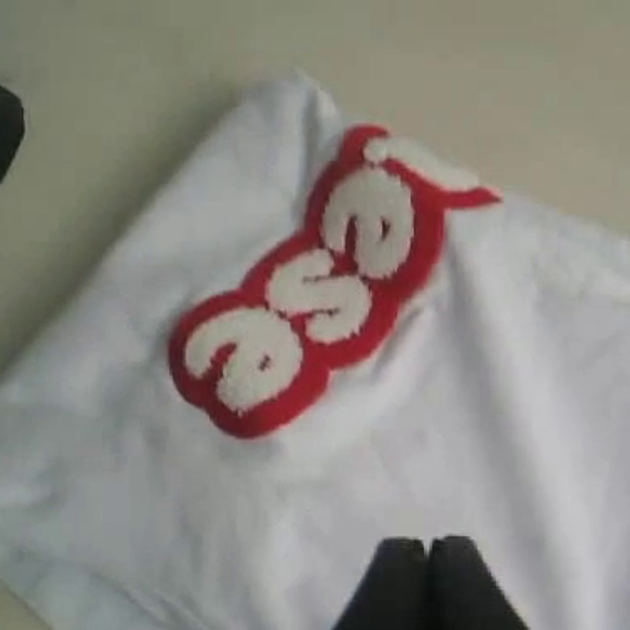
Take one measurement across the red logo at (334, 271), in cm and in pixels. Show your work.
Real size ≈ 14.6 cm
Opposite edges: (208, 412), (436, 158)
Size in pixels = √((436 − 208)² + (412 − 158)²) = 341 px
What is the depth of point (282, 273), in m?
0.341
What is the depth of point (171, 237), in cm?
34.7
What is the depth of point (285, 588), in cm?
29.3
